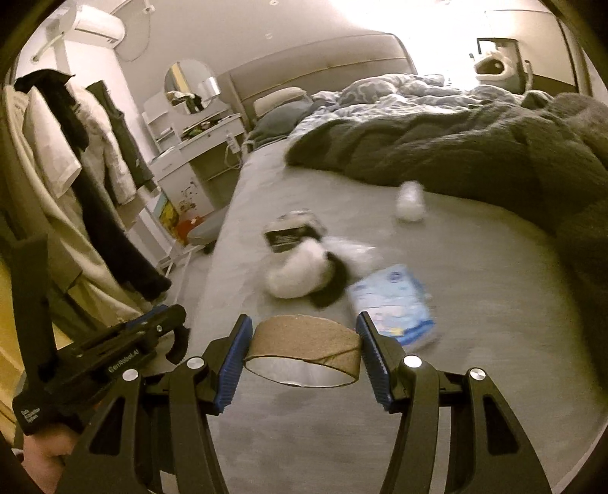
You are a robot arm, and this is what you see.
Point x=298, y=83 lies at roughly 53.9 in from the camera.
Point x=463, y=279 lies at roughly 6.9 in from the camera.
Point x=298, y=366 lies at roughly 4.8 in from the camera.
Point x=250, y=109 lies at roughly 56.3 in from the camera.
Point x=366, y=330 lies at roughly 3.9 in from the camera.
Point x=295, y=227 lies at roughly 9.3 in from the camera.
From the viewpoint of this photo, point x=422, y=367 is 2.6 in away.
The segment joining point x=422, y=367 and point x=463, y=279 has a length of 5.9 in.
